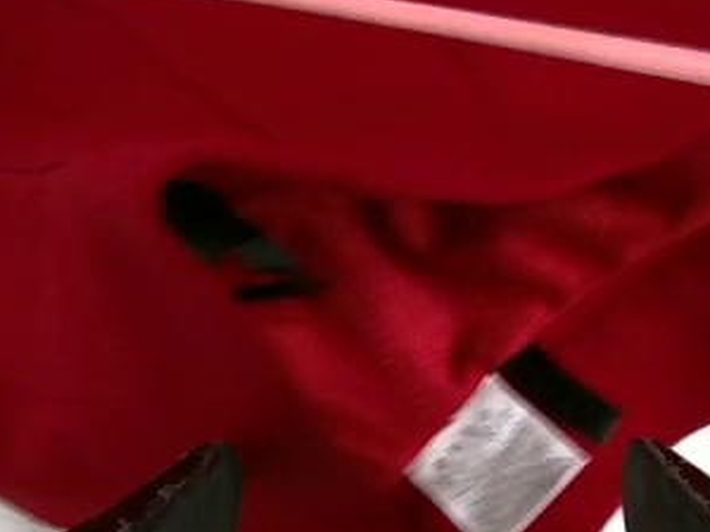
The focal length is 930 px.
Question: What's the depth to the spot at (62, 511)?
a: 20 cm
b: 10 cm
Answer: a

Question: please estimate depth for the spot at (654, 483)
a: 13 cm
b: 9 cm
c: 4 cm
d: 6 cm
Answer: a

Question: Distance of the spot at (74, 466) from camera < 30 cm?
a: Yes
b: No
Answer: a

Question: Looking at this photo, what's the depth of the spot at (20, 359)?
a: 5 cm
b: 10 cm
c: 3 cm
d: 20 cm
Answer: d

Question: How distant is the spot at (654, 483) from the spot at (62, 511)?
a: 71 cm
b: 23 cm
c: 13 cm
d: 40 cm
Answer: c

